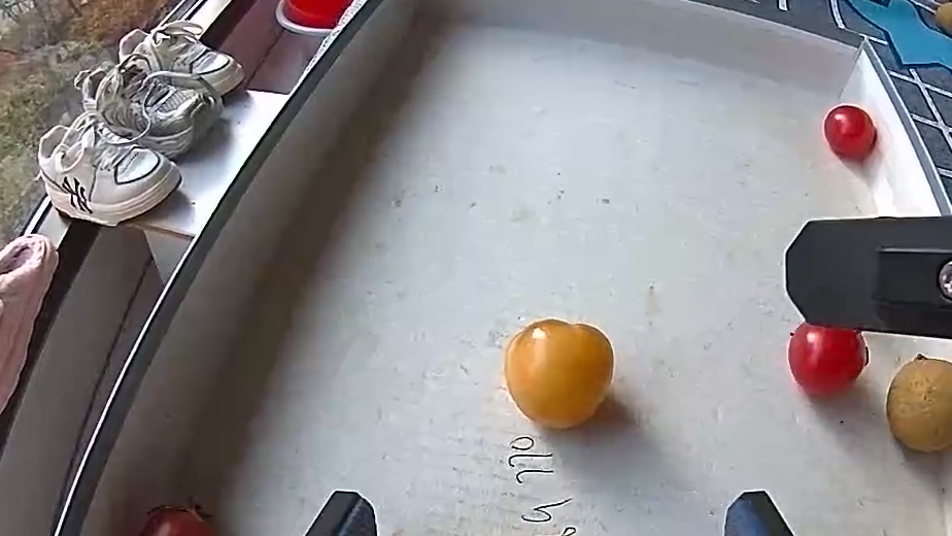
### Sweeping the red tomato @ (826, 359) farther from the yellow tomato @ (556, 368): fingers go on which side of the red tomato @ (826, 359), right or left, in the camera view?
left

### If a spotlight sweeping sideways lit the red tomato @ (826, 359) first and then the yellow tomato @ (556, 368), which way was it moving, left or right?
left

